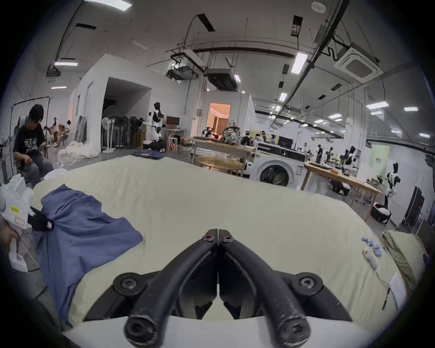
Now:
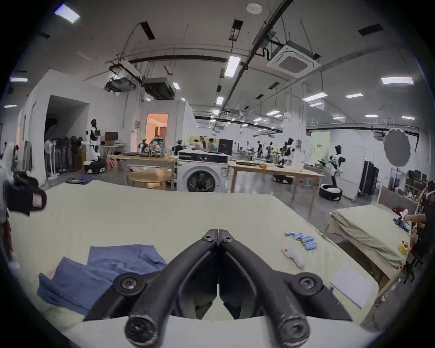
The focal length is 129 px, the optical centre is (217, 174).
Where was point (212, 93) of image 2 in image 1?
[274, 88]
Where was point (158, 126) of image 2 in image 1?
[218, 117]
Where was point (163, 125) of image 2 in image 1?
[222, 116]
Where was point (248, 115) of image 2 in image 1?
[309, 116]
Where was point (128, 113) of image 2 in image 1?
[190, 101]
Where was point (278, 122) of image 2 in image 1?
[337, 127]
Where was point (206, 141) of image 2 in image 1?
[267, 137]
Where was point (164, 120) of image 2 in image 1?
[225, 111]
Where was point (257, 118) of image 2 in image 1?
[318, 120]
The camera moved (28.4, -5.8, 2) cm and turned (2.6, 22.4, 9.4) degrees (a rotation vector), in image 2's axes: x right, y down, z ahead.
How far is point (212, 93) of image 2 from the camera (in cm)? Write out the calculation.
In image 1: (274, 88)
Lens distortion: too large to triangulate
Depth by eye ≈ 793.0 cm
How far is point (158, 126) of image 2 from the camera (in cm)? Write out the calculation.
In image 1: (218, 117)
Lens distortion: too large to triangulate
Depth by eye ≈ 599.5 cm
